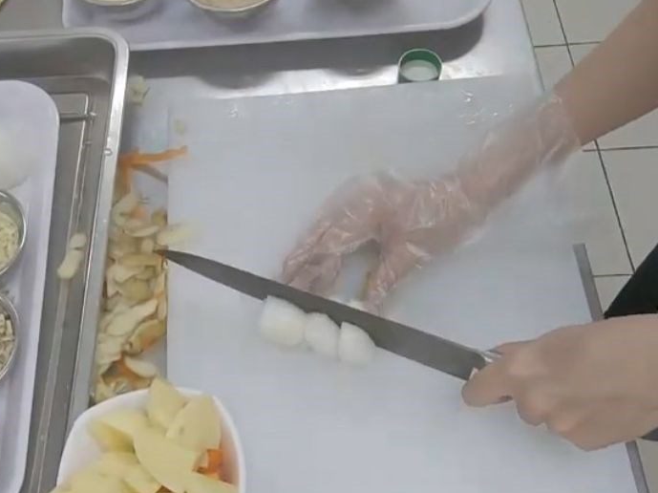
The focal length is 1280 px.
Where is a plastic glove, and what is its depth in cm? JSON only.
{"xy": [426, 205], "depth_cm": 92.1}
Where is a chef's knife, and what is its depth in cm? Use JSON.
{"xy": [351, 315], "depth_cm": 87.4}
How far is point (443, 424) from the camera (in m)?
0.876
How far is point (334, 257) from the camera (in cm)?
91.7
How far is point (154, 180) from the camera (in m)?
0.990
